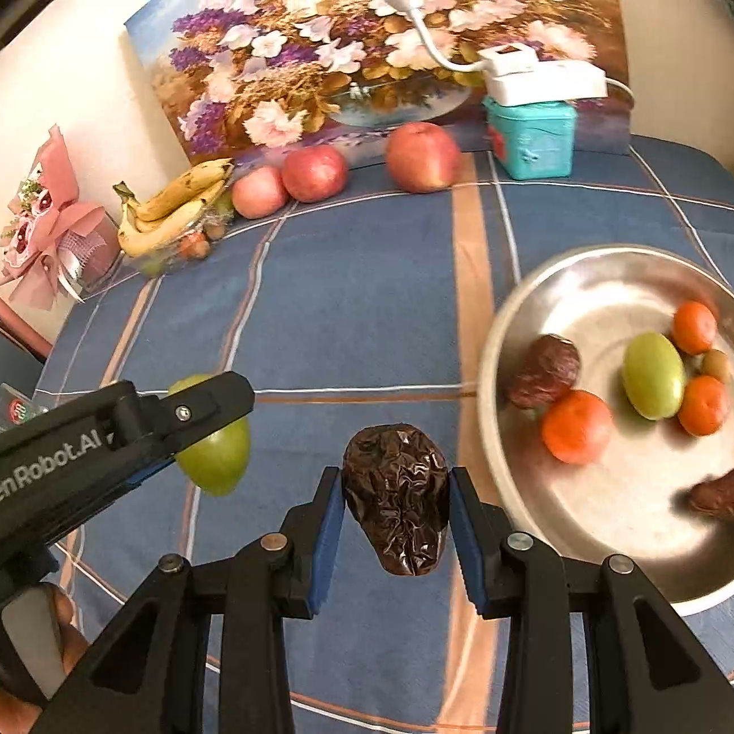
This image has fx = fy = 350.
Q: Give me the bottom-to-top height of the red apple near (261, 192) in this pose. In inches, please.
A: 2.0 in
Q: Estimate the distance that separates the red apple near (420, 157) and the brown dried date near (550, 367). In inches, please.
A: 9.3 in
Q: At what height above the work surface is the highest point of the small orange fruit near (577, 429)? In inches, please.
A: 1.2 in
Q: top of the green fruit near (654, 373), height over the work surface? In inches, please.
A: 1.4 in
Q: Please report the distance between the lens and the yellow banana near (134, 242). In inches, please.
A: 13.7 in
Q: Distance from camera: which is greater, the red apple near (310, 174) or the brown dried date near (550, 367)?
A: the red apple
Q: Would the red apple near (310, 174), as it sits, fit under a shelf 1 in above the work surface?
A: no
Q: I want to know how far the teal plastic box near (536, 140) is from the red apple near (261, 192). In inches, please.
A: 12.1 in
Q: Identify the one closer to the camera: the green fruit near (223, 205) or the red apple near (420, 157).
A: the red apple
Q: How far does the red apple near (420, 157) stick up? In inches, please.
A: 2.4 in
